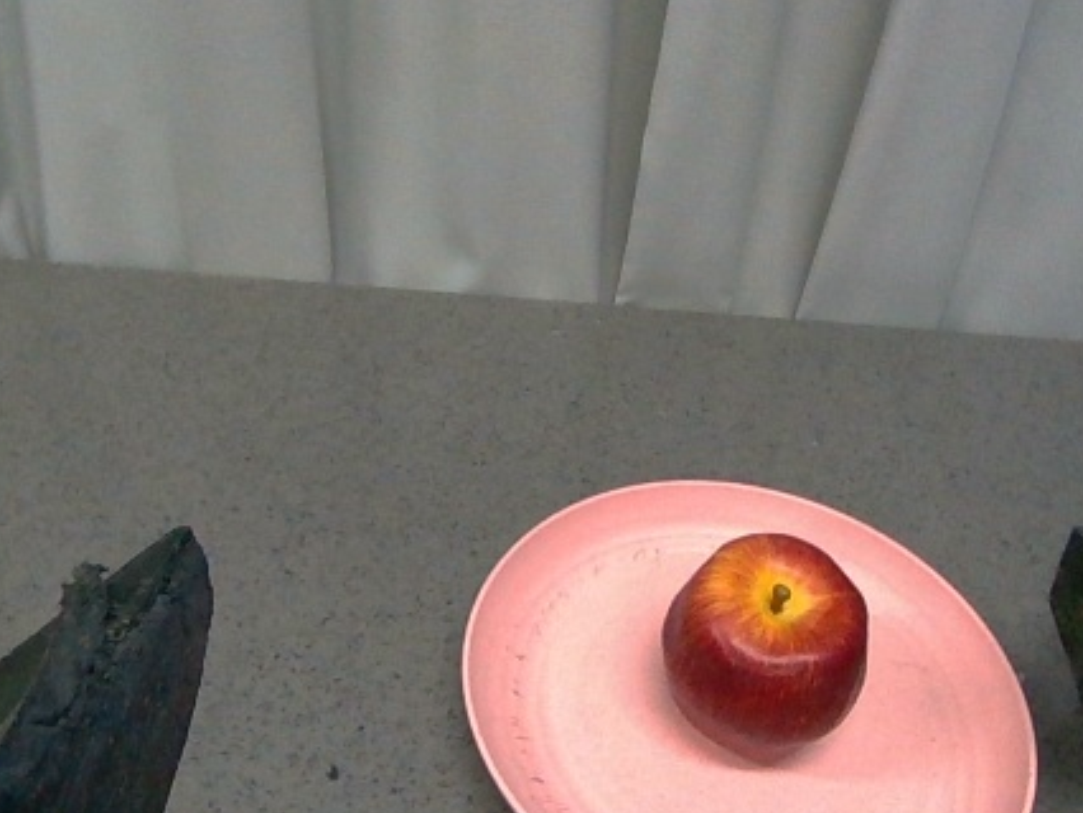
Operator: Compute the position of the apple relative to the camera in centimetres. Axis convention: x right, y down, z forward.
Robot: 8.6, 9.5, 36.9
